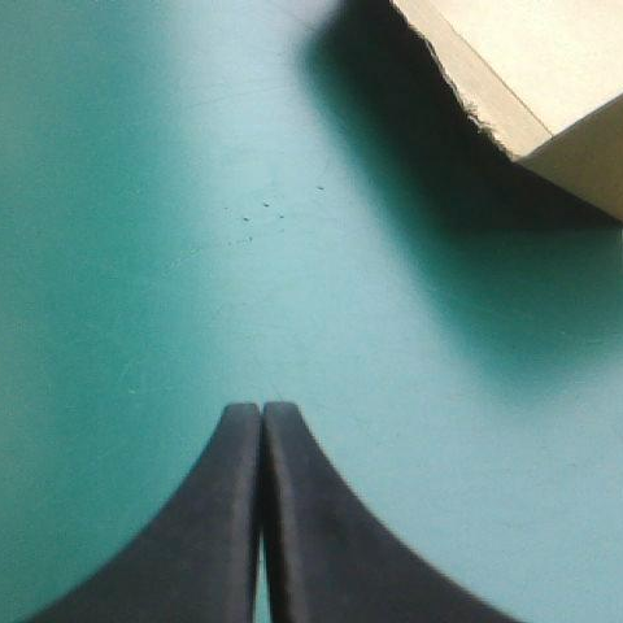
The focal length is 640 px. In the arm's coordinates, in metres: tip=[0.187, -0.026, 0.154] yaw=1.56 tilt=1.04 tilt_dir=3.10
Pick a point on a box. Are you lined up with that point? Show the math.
Box: at (575, 91)
Going straight down, the gripper lands at: (257, 584)
Gap right in the picture: about 0.172 m
Gap up in the picture: about 0.235 m
Picture right, in the arm's axes = (cos(yaw), sin(yaw)) = (cos(1.56), sin(1.56)) = (0.011, 1.000)
Picture up, in the arm's axes = (-sin(yaw), cos(yaw)) = (-1.000, 0.011)
Move = gap right * picture right + gap up * picture up = 0.172 * (0.011, 1.000) + 0.235 * (-1.000, 0.011) = (-0.233, 0.175) m
New position = tip + move = (0.187, -0.026) + (-0.233, 0.175) = (-0.046, 0.149) m
Length of the move = sqrt((-0.233)^2 + 0.175^2) = 0.291 m
Lined up (within 0.02 m)? 0.291 >= 0.02, so no
